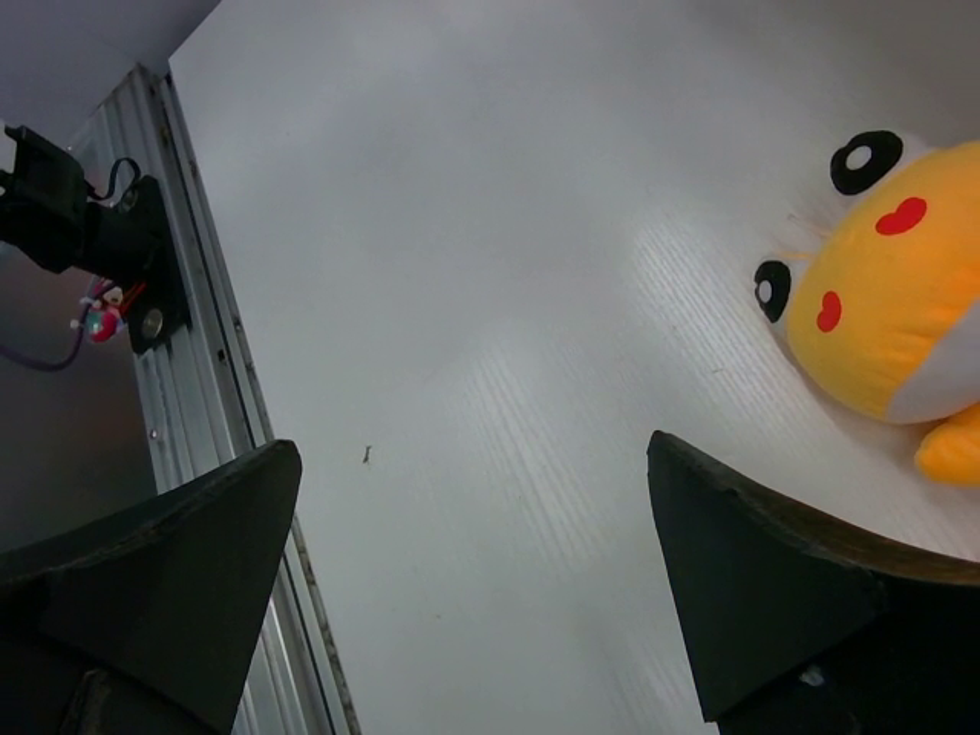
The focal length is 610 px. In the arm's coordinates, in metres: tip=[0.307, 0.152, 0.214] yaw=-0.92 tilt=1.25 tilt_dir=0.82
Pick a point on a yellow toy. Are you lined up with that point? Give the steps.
Yellow toy: at (876, 314)
Going straight down, the gripper lands at: (650, 518)
Offset right in the image ≈ 0.105 m
Offset up in the image ≈ 0.058 m
Image right, in the arm's axes = (cos(yaw), sin(yaw)) = (cos(-0.92), sin(-0.92)) = (0.606, -0.796)
Image up, in the arm's axes = (-sin(yaw), cos(yaw)) = (0.796, 0.606)
Move = offset right · image right + offset up · image up = 0.105 · (0.606, -0.796) + 0.058 · (0.796, 0.606) = (0.110, -0.048) m
Target = tip + move = (0.307, 0.152) + (0.110, -0.048) = (0.417, 0.104) m
Length of the move = √(0.110² + (-0.048)²) = 0.120 m
Lined up (within 0.02 m)? 0.120 ≥ 0.02, so no
